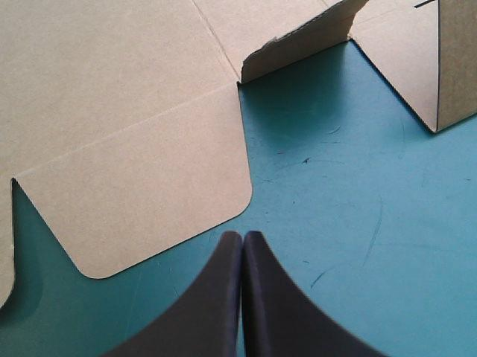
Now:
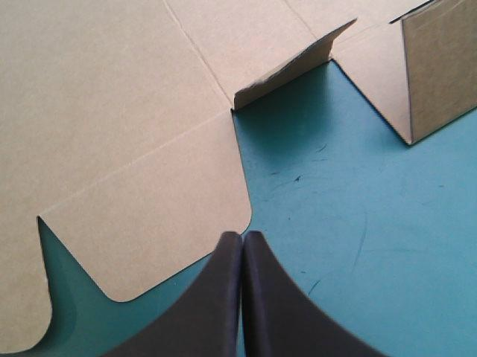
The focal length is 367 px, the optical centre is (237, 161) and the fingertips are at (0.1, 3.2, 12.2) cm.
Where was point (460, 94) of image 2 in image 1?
out of view
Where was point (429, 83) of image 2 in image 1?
[462, 62]
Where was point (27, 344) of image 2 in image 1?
out of view
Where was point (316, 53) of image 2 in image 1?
[334, 28]
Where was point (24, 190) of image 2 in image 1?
[1, 150]
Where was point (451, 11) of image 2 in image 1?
out of view
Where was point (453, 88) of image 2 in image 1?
out of view
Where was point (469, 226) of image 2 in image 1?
out of view
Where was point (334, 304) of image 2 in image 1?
[340, 299]
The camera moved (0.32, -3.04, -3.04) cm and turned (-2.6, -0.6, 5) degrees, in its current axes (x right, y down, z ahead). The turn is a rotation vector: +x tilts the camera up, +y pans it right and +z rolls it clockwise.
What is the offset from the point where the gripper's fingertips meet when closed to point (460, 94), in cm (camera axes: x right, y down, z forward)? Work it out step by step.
In image 1: out of view, so can't triangulate
Depth by eye ~ 27.2 cm
Right of the camera ~ 16.3 cm
Down from the camera ~ -4.9 cm
From the fingertips = (right, down, depth) - fingertips = (16.3, -4.9, 27.2) - (0.1, 3.2, 12.2) = (16.2, -8.1, 15.0) cm
Between the fingers? no
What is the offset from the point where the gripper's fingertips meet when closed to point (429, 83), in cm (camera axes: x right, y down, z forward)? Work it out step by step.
In image 1: (462, 62)
Lens distortion: small
Corrected for the turn = (462, 62) rotated by (2.6, 0.6, -5) degrees = (460, 23)
Disparity in y = 23 - 83 = -60 px
Pixels from centre = 23 - 161 = -138 px
Depth = (focal length * move down - pixels from centre * move ahead) / disparity = (367 * (-3.04) - (-138) * (-3.04)) / (-60) = (-1115.68 - 419.52) / (-60) = -1535.2 / (-60) = 25.6 cm
Right of the camera ~ 13.2 cm
Down from the camera ~ -5.4 cm
From the fingertips = (right, down, depth) - fingertips = (13.2, -5.4, 25.6) - (0.1, 3.2, 12.2) = (13.1, -8.6, 13.4) cm
Between the fingers? no
